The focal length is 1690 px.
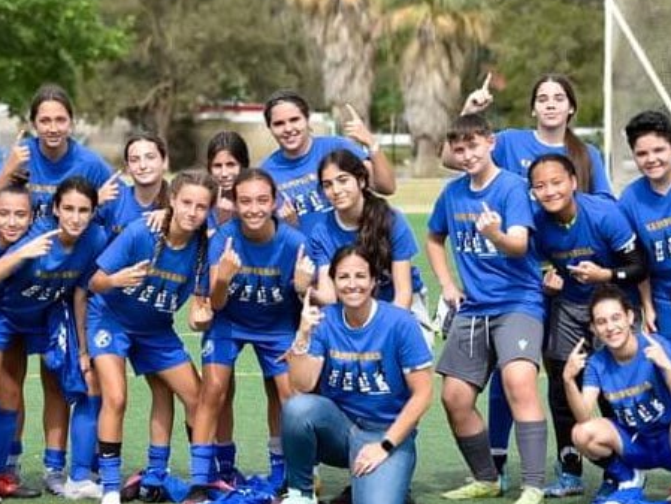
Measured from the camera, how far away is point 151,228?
695 centimetres

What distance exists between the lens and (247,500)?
6795 millimetres

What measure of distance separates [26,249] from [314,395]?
50.1 inches

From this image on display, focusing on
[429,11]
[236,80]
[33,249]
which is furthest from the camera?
[236,80]

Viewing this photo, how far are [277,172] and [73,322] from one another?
1.11m

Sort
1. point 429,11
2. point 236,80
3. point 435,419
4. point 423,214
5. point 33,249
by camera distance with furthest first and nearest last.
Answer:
point 236,80 > point 429,11 > point 423,214 > point 435,419 > point 33,249

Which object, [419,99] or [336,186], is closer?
[336,186]

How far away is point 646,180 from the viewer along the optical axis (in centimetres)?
696

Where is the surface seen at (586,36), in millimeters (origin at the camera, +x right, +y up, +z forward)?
(7768, 6662, 52093)

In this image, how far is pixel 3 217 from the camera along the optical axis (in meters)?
6.85

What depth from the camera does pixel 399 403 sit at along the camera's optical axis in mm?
6735

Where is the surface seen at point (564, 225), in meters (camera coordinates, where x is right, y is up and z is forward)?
(0.95, 0.11, 6.99)

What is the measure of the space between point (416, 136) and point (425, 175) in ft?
4.66

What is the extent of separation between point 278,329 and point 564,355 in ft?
4.00

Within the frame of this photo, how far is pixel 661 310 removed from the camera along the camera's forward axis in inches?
275

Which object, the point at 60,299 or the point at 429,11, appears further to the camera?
the point at 429,11

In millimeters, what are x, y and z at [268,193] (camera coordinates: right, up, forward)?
(-269, 234, 6805)

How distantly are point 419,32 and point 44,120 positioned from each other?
4264 centimetres

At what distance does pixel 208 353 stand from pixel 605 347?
1.66 m

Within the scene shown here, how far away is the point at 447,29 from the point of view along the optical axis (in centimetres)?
4912

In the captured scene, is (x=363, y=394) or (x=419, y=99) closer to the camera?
(x=363, y=394)

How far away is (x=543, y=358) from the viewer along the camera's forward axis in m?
7.29

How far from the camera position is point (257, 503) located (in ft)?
22.3
